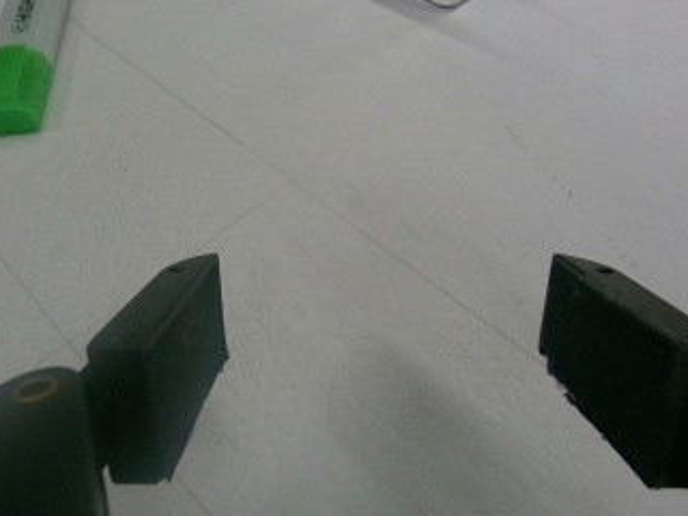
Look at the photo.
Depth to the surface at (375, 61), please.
22.8 cm
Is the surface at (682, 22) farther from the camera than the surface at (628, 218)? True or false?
true
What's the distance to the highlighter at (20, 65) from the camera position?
19.0 cm
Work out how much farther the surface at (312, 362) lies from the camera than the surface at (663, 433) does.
7.3 cm
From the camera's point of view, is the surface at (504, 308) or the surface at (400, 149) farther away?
the surface at (400, 149)
